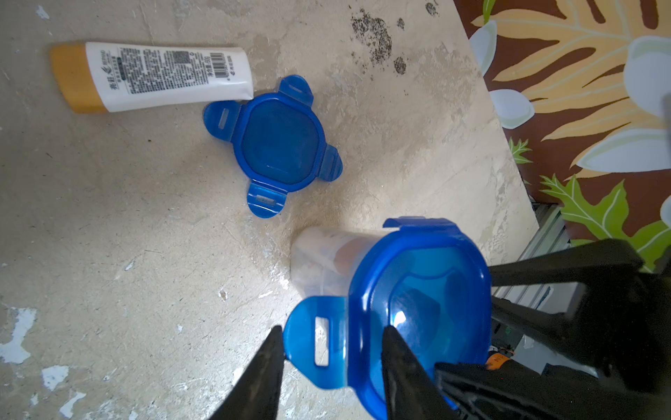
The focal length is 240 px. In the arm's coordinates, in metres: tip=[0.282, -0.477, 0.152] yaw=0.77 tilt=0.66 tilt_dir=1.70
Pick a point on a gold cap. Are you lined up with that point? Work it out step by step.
Gold cap: at (68, 60)
Spot straight below the gripper: (334, 341)
Offset right in the image ≈ -0.132 m
Offset up in the image ≈ 0.142 m
Image right, in the arm's axes = (cos(yaw), sin(yaw)) = (cos(0.77), sin(0.77)) = (0.718, 0.696)
Image up, in the arm's axes = (-sin(yaw), cos(yaw)) = (-0.696, 0.718)
Move = offset right × image right + offset up × image up = -0.132 × (0.718, 0.696) + 0.142 × (-0.696, 0.718) = (-0.194, 0.010) m
New position = tip + move = (0.282, -0.477) + (-0.194, 0.010) = (0.088, -0.467) m
Length of the move = √((-0.194)² + 0.010²) = 0.194 m
Lined up (within 0.02 m)? 0.194 ≥ 0.02, so no
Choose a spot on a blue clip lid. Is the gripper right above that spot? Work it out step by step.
Blue clip lid: at (273, 130)
Spot straight below the gripper: (334, 341)
Offset right in the image ≈ -0.001 m
Offset up in the image ≈ 0.122 m
Image right, in the arm's axes = (cos(yaw), sin(yaw)) = (cos(0.77), sin(0.77)) = (0.718, 0.696)
Image up, in the arm's axes = (-sin(yaw), cos(yaw)) = (-0.696, 0.718)
Move = offset right × image right + offset up × image up = -0.001 × (0.718, 0.696) + 0.122 × (-0.696, 0.718) = (-0.086, 0.087) m
New position = tip + move = (0.282, -0.477) + (-0.086, 0.087) = (0.196, -0.390) m
Length of the move = √((-0.086)² + 0.087²) = 0.122 m
Lined up (within 0.02 m)? 0.122 ≥ 0.02, so no
